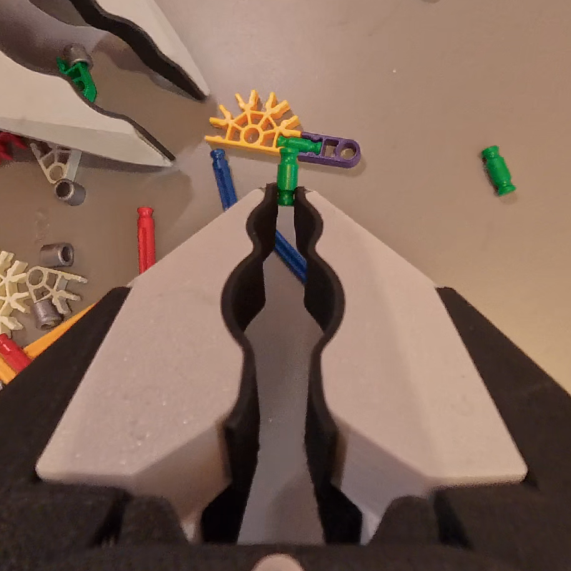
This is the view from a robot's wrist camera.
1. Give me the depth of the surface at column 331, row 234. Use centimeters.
It's 10.9 cm away.
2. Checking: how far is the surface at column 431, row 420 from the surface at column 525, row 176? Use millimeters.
About 137 mm apart.
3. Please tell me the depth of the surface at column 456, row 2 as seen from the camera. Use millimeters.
Maybe 186 mm.
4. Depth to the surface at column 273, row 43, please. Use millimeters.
Approximately 199 mm.
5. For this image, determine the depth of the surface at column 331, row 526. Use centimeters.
It's roughly 18.0 cm from the lens.
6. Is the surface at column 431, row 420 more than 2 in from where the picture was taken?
yes
